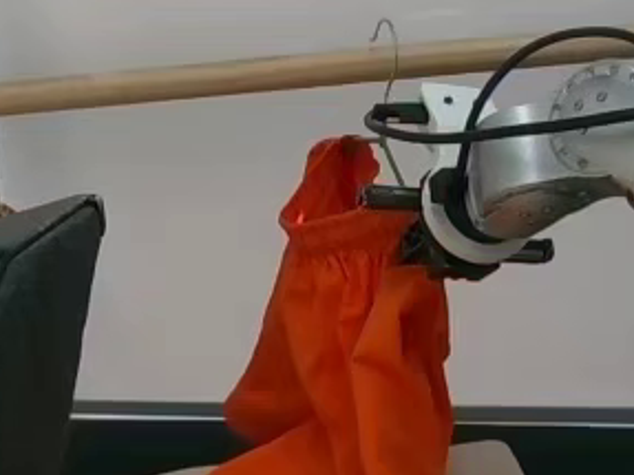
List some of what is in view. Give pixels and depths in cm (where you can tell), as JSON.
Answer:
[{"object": "wooden rail", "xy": [330, 67], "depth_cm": 62.3}, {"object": "small hook", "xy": [389, 29]}, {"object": "shorts", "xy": [339, 423], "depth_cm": 56.4}]

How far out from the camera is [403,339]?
549 mm

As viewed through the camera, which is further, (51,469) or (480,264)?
(480,264)

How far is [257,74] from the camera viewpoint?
657 millimetres

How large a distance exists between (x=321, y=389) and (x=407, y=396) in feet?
0.239

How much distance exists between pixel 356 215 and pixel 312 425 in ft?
0.565

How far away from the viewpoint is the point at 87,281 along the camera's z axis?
0.099 metres

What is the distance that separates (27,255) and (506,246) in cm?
43.8

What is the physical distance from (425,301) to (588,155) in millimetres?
172

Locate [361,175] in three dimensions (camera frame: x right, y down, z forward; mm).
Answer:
(33, -46, 641)

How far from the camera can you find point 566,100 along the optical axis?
0.434 meters

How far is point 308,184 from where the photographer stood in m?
0.643

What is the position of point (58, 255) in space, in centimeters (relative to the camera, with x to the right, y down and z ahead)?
(-2.6, 0.2, 8.8)

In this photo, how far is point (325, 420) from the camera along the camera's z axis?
1.893 ft

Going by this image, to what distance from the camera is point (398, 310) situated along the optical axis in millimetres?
544

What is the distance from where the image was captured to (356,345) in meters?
0.552
